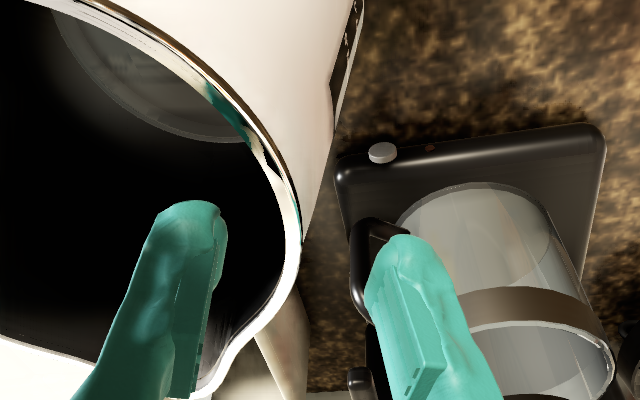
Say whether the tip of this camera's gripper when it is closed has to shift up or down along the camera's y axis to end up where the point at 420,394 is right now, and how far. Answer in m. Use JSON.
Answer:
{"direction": "down", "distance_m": 0.022}

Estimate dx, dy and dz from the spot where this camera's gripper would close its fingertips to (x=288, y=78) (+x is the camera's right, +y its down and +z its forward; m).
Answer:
(-0.002, -0.044, -0.006)

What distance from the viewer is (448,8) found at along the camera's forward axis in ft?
0.886

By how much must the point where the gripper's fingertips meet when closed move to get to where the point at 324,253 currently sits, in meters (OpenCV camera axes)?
(0.009, 0.029, 0.276)

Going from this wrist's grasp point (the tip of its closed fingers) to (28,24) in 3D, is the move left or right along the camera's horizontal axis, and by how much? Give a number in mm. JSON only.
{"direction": "left", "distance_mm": 124}

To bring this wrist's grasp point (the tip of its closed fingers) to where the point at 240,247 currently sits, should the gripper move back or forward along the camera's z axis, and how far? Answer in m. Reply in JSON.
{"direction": "forward", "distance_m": 0.071}

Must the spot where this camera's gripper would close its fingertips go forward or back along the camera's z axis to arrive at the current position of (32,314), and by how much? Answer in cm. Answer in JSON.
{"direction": "forward", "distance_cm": 3.6}

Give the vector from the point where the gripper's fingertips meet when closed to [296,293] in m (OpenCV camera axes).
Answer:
(-0.015, 0.066, 0.297)

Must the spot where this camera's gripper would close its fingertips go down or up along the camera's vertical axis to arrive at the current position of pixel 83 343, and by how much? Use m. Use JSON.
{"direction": "down", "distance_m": 0.032}

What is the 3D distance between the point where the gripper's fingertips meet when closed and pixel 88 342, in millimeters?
86

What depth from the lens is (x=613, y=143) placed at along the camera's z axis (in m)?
0.320

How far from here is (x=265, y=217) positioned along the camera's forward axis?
0.199 meters

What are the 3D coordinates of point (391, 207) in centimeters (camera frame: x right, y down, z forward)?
(4.7, 0.5, 32.4)

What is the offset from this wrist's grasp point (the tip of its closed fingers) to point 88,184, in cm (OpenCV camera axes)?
(-9.6, -2.1, 9.3)

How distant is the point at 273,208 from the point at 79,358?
8.6 cm

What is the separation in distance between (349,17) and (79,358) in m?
0.151

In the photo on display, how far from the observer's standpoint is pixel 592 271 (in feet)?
1.302

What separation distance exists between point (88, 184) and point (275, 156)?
0.147 meters

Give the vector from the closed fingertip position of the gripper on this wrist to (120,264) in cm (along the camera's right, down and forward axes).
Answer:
(-7.2, 1.0, 6.8)

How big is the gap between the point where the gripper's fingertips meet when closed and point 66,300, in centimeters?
9.7
